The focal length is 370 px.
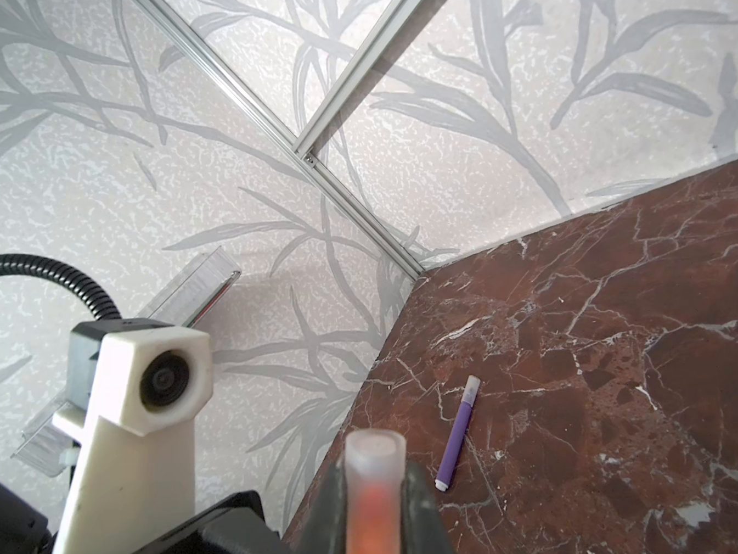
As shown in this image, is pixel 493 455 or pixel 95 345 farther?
pixel 493 455

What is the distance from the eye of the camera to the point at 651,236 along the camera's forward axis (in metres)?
0.434

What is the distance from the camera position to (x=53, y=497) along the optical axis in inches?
21.49

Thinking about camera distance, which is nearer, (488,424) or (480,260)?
(488,424)

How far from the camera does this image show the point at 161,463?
5.70 inches

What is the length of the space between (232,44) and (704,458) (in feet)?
2.891

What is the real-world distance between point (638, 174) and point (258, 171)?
2.232 ft

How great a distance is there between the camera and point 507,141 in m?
0.582

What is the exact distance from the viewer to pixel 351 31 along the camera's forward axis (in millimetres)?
581

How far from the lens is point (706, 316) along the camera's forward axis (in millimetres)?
333

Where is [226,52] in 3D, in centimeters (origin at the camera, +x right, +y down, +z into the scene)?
(-29.3, -42.8, 74.8)

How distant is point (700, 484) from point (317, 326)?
636mm

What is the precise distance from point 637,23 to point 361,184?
0.532 meters

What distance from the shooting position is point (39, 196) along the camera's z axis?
0.599 metres

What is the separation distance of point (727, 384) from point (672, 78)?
32.9 cm

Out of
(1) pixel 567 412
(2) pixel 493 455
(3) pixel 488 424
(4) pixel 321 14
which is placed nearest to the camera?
(1) pixel 567 412

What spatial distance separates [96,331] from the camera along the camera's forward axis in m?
0.135

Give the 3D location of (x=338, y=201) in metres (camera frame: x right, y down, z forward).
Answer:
(-0.073, -0.165, 0.864)

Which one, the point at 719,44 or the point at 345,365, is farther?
the point at 345,365

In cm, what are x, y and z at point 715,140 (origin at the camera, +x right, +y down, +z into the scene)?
(41.8, -15.4, 44.1)

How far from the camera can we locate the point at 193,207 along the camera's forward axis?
2.343 ft

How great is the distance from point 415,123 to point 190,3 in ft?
1.630

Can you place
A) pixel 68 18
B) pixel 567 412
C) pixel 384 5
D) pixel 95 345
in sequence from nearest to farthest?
pixel 95 345, pixel 567 412, pixel 384 5, pixel 68 18
